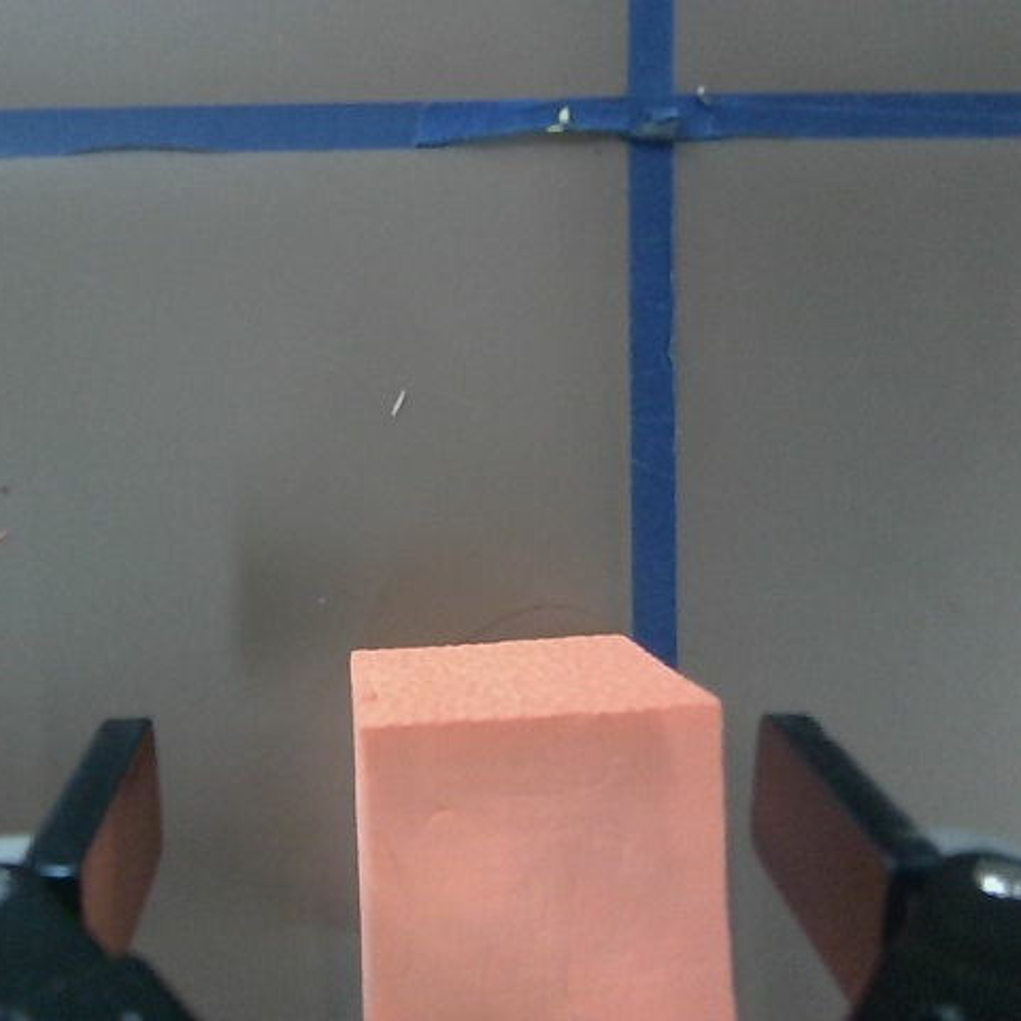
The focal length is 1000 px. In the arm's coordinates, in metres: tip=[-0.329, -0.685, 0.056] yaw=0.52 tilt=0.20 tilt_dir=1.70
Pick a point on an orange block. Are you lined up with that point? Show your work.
Orange block: pixel (541, 777)
Going straight down, the gripper lands at: (453, 748)
Error right in the picture ≈ 0.013 m
Error up in the picture ≈ -0.003 m
Picture right, in the arm's axes = (cos(yaw), sin(yaw)) = (cos(0.52), sin(0.52)) = (0.868, 0.497)
Picture up, in the arm's axes = (-sin(yaw), cos(yaw)) = (-0.497, 0.868)
Move = error right · picture right + error up · picture up = 0.013 · (0.868, 0.497) + (-0.003) · (-0.497, 0.868) = (0.013, 0.004) m
New position = tip + move = (-0.329, -0.685) + (0.013, 0.004) = (-0.316, -0.681) m
Length of the move = √(0.013² + 0.004²) = 0.014 m
Lined up (within 0.02 m)? 0.014 < 0.02, so yes
